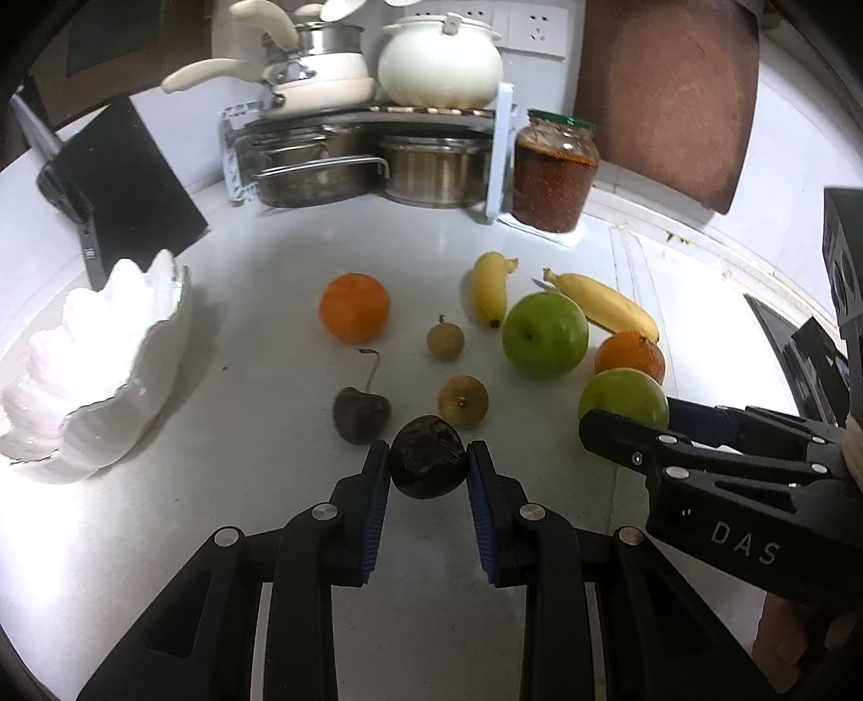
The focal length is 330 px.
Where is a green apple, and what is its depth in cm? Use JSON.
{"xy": [543, 334], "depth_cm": 16.9}
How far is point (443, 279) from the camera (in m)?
0.271
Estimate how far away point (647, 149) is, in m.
0.309
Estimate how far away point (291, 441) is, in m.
0.161
